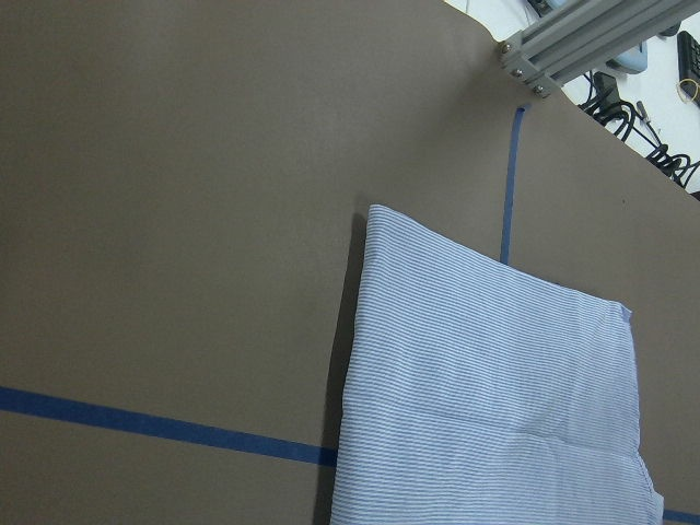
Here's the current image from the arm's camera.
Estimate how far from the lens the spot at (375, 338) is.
34.1 cm
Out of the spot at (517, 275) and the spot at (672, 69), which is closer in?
the spot at (517, 275)
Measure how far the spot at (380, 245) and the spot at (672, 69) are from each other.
93.7 cm
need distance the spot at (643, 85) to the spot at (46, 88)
95.3 cm
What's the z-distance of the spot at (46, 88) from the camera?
26.7 cm
